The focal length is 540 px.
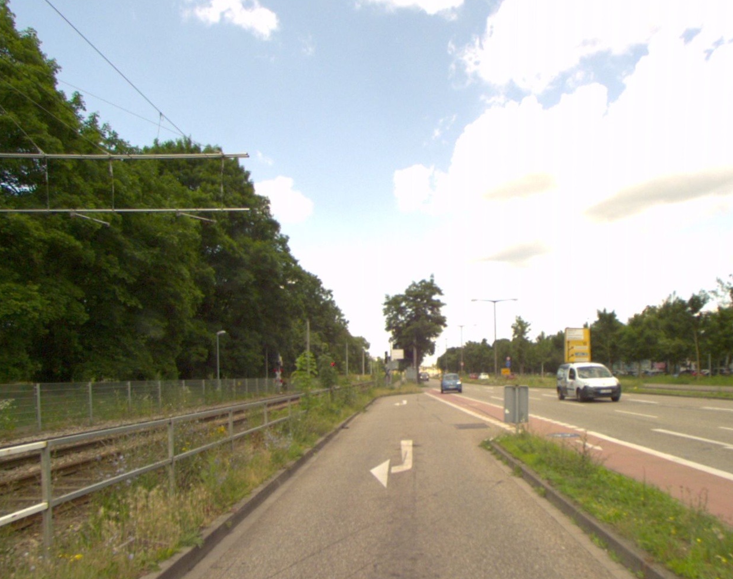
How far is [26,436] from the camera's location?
51.2 feet

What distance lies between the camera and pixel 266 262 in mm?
46371

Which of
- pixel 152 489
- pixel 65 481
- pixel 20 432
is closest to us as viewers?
pixel 152 489

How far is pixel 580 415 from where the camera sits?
16391mm

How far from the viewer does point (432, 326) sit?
2384 inches

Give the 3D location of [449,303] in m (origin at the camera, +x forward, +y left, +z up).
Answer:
(62.36, -9.89, -1.79)

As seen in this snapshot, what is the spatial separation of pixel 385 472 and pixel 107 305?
24926 millimetres

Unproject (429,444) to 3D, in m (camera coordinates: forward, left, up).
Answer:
(11.86, -1.48, -3.56)

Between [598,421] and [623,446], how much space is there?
16.6 ft

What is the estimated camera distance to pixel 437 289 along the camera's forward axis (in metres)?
62.8

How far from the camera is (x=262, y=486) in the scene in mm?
7245

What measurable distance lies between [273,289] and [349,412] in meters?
30.4

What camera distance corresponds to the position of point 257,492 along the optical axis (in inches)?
275

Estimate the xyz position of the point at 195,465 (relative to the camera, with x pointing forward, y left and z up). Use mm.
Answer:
(6468, 2046, -2135)

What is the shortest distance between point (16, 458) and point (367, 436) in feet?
25.8

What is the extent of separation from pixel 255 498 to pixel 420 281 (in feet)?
189

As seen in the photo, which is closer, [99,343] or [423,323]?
[99,343]

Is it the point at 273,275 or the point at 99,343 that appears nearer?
the point at 99,343

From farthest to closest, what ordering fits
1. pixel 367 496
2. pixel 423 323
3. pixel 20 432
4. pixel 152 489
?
pixel 423 323
pixel 20 432
pixel 367 496
pixel 152 489

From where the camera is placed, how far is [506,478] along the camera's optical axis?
759 cm

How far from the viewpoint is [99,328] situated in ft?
98.2

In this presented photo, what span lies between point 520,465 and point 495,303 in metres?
57.3

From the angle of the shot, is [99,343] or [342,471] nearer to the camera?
[342,471]
